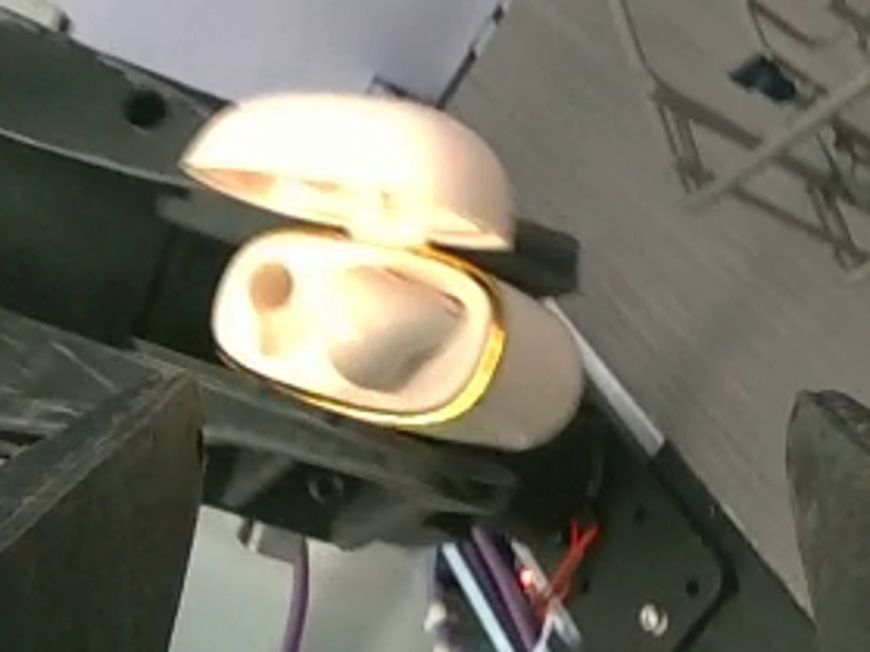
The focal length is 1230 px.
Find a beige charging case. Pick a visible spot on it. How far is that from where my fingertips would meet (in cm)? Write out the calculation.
Where the fingertips would meet: at (490, 414), depth ~ 14.9 cm
Beige charging case: at (353, 307), depth ~ 15.3 cm
Ahead = object depth - fingertip depth = 15.3 - 14.9 = 0.4 cm
Right of the fingertips ~ -1.7 cm
Down from the fingertips ~ -1.3 cm
Distance = sqrt(ahead**2 + right**2 + down**2) = sqrt(0.4**2 + (-1.7)**2 + (-1.3)**2) = 2.2 cm
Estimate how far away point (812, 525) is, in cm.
13.7
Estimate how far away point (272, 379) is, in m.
0.172
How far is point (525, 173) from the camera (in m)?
0.617
